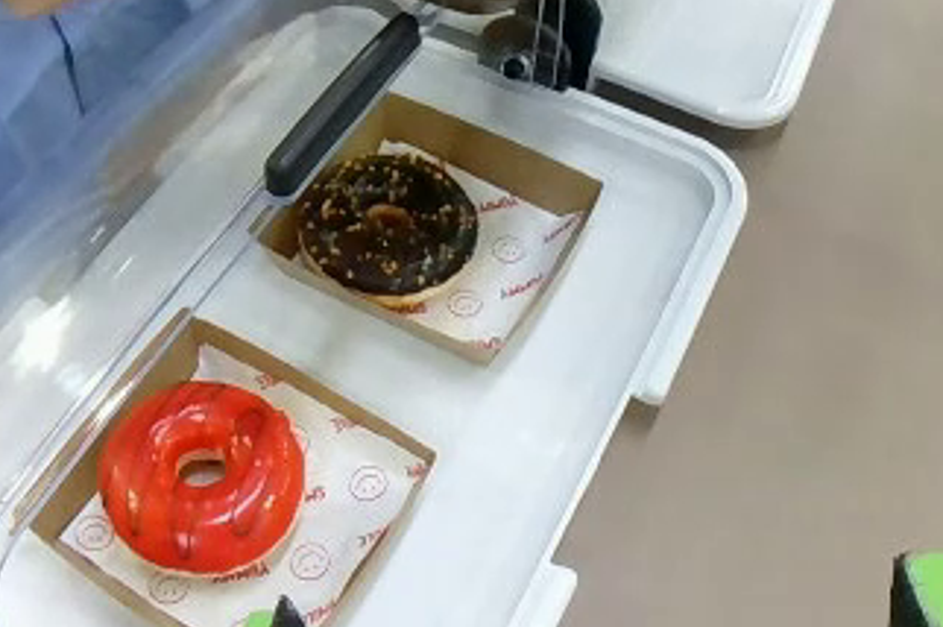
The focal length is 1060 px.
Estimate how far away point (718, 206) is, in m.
0.58
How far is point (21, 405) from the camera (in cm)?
46.7
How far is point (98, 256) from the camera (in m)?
0.52
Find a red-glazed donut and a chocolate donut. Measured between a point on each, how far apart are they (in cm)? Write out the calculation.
Red-glazed donut: pixel (209, 528), depth ≈ 42.5 cm
Chocolate donut: pixel (385, 221), depth ≈ 54.4 cm
Gap across the image ≈ 14.9 cm
Depth gap = 54.4 - 42.5 = 11.9 cm
Straight-line distance = √(gap across the image² + depth gap²) = √(14.9² + 11.9²) = 19.1 cm
